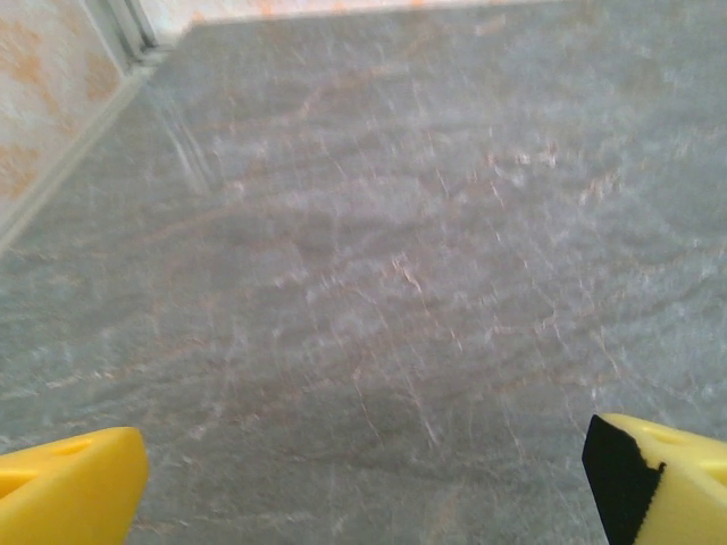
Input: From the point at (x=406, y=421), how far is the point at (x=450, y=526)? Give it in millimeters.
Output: 36
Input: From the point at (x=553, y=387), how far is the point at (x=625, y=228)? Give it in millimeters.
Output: 92
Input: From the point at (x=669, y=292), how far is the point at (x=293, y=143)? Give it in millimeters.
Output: 214
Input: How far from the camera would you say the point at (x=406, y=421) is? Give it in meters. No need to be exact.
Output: 0.16
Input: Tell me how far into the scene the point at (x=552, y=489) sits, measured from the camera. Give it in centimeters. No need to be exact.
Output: 14
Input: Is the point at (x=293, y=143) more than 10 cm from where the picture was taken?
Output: Yes.
